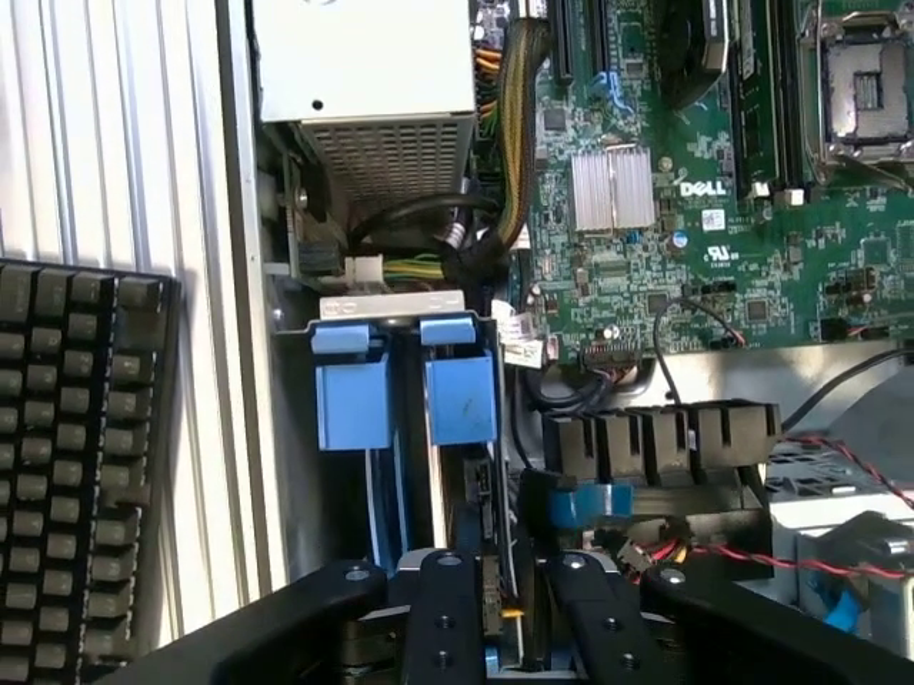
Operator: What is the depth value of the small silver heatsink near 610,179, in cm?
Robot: 30.6 cm
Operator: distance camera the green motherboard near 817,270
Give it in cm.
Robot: 32.3 cm
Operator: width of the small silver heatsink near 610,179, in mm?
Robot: 44 mm
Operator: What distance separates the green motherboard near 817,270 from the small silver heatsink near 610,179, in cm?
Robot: 13.5 cm
